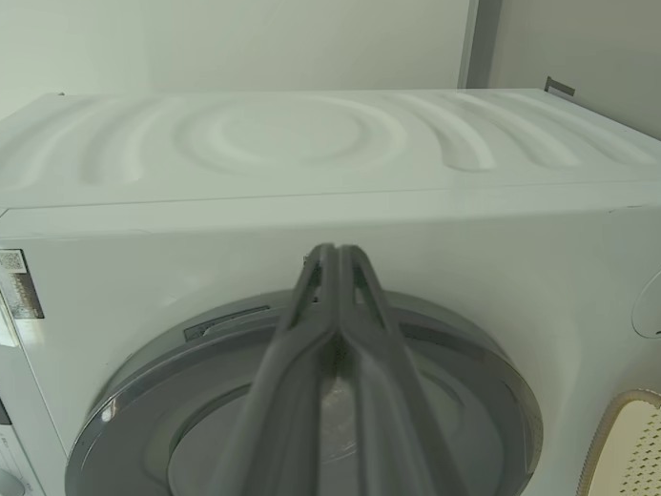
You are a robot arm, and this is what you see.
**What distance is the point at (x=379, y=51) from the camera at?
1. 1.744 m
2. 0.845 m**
2

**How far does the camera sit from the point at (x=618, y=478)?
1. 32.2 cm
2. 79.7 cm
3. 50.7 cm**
3

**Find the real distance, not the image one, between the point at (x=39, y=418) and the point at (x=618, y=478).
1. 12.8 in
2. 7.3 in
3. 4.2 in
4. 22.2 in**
4

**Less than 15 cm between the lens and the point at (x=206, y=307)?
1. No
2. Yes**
1

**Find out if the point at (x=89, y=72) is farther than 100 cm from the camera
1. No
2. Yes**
1

